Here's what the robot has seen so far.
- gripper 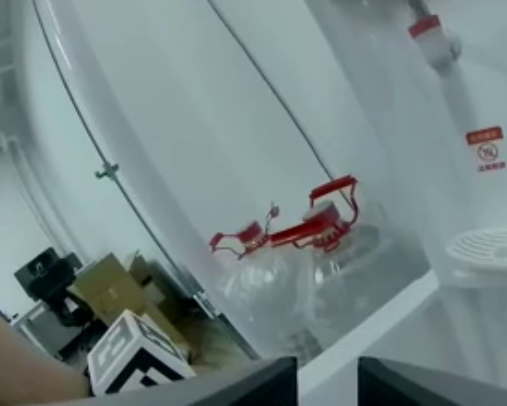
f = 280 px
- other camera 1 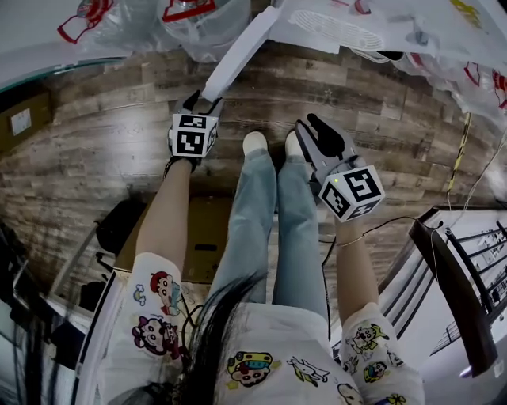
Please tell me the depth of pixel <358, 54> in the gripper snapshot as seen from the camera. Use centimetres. 23.0 centimeters or so.
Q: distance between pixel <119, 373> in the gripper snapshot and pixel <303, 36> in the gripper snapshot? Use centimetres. It comes to 59.2 centimeters.
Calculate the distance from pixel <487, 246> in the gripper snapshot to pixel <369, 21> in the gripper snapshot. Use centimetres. Roughly 24.8 centimeters.
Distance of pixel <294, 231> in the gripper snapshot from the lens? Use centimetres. 39.7 centimeters from the camera.
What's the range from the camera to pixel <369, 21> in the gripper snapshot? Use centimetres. Depth: 21.1 centimeters.
